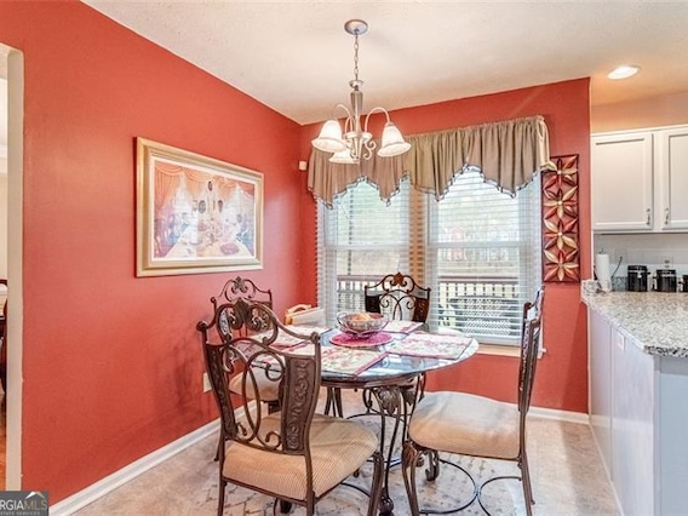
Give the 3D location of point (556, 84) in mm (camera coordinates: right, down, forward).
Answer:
(1597, -1304, 2893)

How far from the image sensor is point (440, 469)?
223cm

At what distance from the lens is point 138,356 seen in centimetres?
234

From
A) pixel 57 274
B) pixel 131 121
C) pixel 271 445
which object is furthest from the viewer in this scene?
pixel 131 121

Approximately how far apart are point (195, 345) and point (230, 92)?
1.88 meters

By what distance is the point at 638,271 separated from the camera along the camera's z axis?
3012mm

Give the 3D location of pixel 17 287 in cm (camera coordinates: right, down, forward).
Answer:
(-144, 13, 182)

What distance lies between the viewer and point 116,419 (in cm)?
222

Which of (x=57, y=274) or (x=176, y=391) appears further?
(x=176, y=391)

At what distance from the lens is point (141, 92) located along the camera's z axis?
2.37 meters

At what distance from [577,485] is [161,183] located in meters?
2.89

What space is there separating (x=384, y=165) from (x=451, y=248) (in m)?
0.93

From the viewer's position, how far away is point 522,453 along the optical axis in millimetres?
1650

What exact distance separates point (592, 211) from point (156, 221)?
9.83ft

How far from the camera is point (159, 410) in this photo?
2462 mm

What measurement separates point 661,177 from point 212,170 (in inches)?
128

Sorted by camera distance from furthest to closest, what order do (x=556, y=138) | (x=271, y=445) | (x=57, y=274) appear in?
(x=556, y=138), (x=57, y=274), (x=271, y=445)

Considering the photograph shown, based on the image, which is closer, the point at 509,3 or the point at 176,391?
the point at 509,3

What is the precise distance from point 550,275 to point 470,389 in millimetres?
1104

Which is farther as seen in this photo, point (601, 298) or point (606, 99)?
point (606, 99)

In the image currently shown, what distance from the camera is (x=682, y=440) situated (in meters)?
1.22

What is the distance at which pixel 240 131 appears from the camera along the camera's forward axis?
3136 millimetres

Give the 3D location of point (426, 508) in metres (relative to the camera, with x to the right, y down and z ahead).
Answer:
(0.40, 1.20, 1.88)
